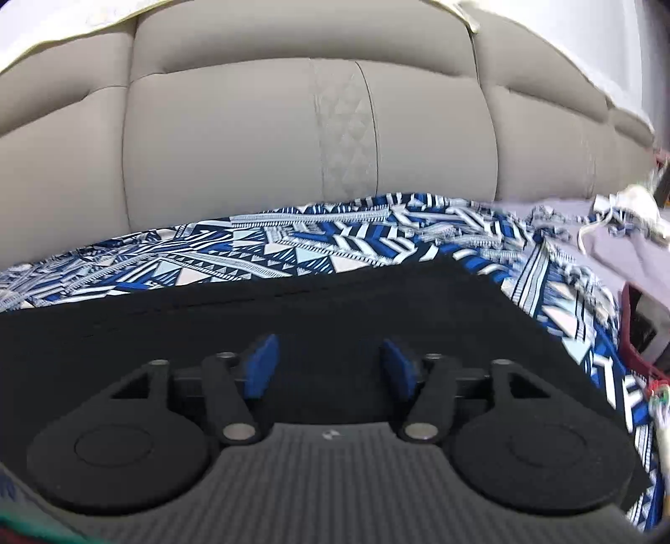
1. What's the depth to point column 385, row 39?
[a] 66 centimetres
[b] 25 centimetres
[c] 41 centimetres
c
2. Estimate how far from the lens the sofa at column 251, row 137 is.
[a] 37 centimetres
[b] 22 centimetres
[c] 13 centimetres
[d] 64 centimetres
a
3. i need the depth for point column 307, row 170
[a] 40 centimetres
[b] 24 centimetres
a
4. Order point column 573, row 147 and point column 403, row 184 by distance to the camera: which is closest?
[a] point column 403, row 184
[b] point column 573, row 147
a
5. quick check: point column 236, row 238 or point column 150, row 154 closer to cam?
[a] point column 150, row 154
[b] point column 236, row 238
b
